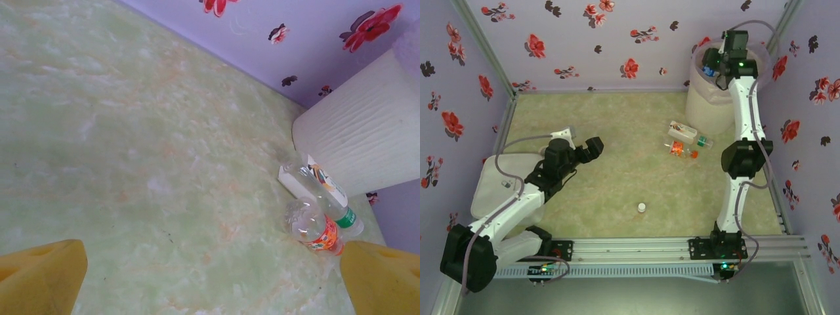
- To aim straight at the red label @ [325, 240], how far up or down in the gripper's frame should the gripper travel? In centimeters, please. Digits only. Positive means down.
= +22.6
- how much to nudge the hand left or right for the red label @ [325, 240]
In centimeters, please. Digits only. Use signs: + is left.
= -16.8
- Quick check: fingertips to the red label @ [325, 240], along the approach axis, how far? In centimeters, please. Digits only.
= 21.1
